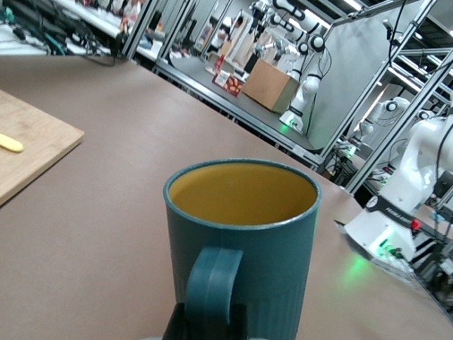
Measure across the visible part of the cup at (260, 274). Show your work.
True size ≈ 6.7 cm
Edge pixels: (175, 284), (307, 269)
Apparent size = √((307 − 175)² + (284 − 269)²) = 133 px
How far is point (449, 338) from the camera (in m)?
0.754
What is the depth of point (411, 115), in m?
1.498
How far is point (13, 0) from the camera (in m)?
1.006
